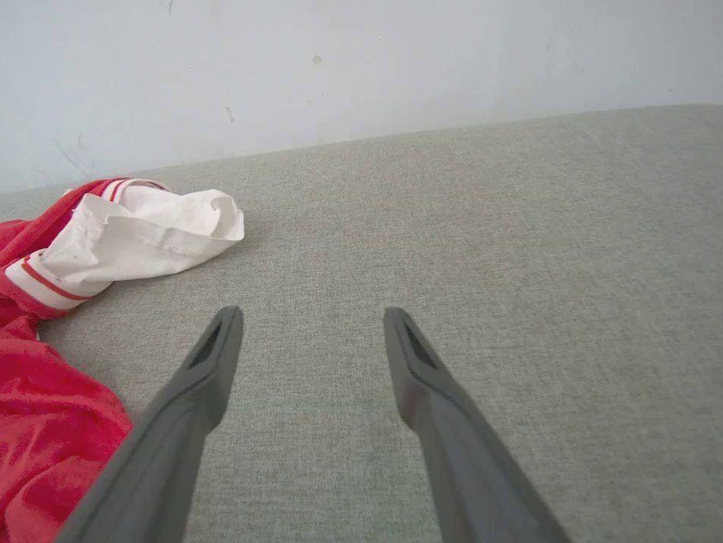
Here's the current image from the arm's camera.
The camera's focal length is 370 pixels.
Give me the range from the camera to the pale wall at <316, 59>. In centimeters, please. Round it. 43
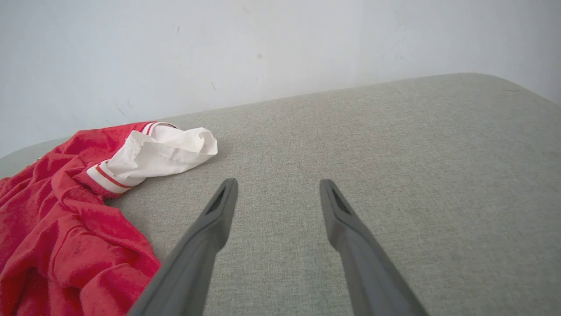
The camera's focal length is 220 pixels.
Give me the range from the camera to the garment at <57, 211>. In centimeters, please. Round it. 18
